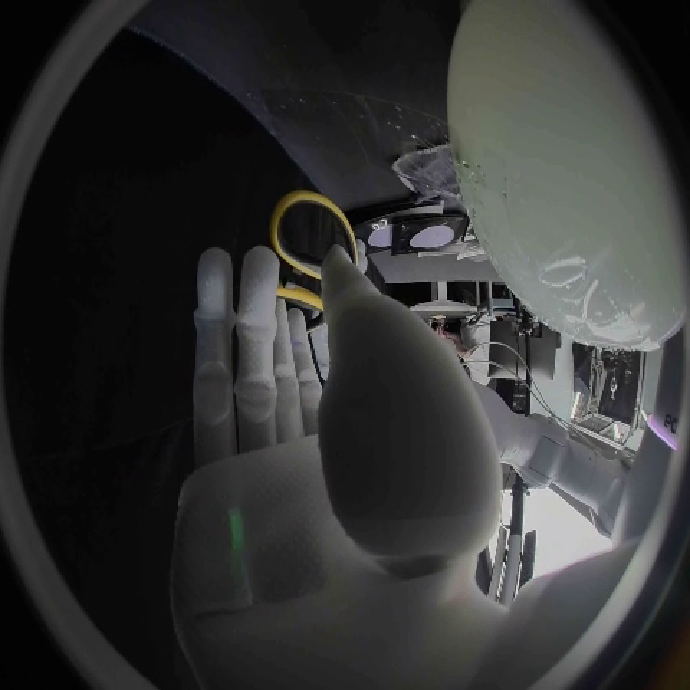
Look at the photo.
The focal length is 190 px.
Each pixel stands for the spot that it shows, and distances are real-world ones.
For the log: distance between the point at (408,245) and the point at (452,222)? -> 11.2 centimeters
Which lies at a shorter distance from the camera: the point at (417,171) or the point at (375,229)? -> the point at (417,171)
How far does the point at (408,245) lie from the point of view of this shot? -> 37.5 centimeters
